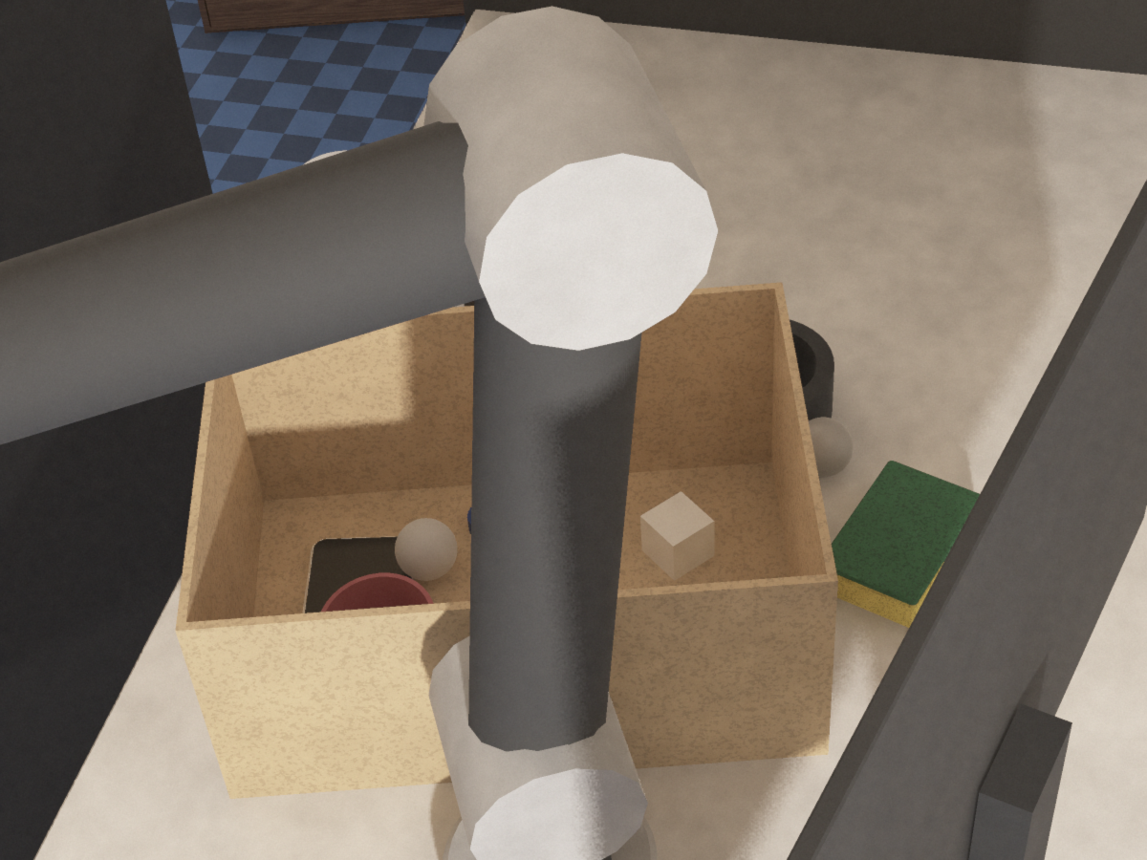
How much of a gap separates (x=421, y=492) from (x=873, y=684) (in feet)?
1.171

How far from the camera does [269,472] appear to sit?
1395 mm

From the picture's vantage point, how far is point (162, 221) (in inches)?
32.01

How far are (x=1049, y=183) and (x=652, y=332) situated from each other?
1.566 ft

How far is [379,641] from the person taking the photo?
1133 mm

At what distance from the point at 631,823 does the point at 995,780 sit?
0.240 meters

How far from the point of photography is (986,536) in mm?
702

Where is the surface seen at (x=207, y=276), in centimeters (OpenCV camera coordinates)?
(-14.9, -6.2, 79.5)

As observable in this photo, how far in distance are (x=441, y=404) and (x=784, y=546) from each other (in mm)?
258

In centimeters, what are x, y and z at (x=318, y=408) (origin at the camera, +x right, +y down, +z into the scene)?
(-17.6, -1.5, 135.2)

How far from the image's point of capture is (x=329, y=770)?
48.10 inches

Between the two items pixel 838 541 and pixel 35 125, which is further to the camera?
pixel 35 125

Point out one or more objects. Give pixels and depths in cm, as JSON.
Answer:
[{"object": "ball", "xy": [831, 445], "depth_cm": 137.2}]

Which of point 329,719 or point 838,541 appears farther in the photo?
point 838,541

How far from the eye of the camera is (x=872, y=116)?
169.8 cm

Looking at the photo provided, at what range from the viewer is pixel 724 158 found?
1.669 metres

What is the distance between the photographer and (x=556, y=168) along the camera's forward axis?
73.7 cm

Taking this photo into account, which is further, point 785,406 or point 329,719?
point 785,406
